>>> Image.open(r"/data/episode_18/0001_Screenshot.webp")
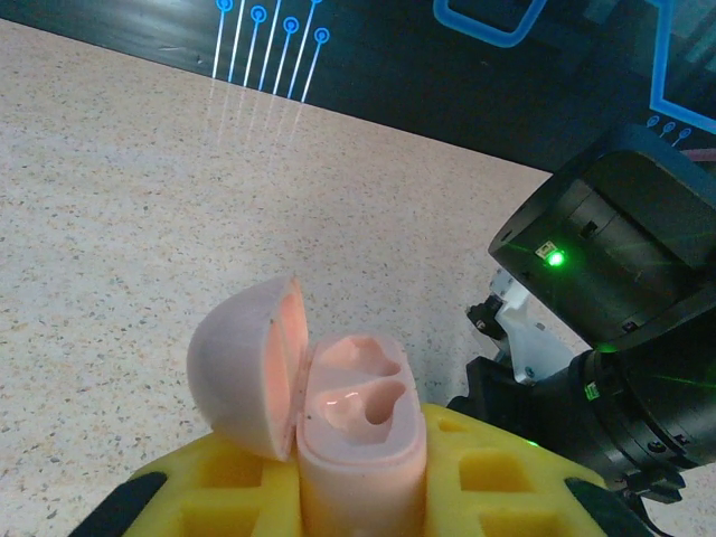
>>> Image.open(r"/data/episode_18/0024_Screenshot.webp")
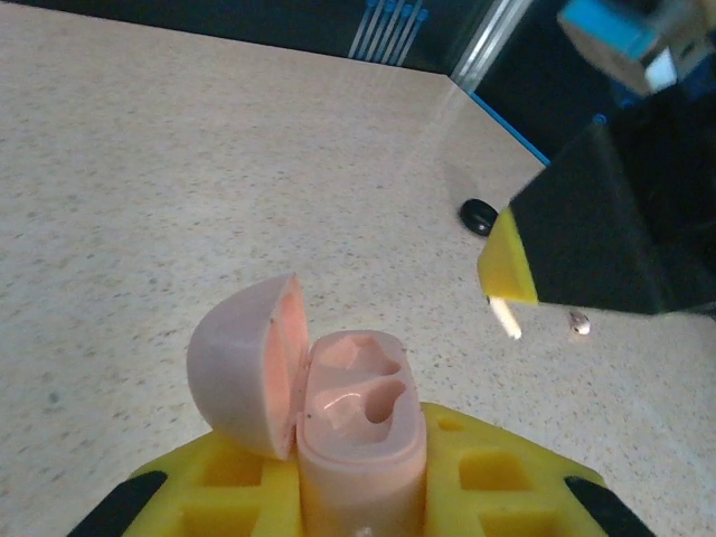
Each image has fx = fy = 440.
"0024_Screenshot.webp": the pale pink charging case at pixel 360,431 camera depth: 0.070 meters
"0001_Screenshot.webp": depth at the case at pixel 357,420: 0.072 meters
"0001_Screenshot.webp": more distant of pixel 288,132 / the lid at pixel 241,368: pixel 288,132
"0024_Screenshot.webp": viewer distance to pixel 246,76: 0.496 meters
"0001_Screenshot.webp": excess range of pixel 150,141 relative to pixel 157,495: 0.351 meters
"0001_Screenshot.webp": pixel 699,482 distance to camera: 0.372 meters
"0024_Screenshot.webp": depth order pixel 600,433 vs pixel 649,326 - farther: pixel 649,326
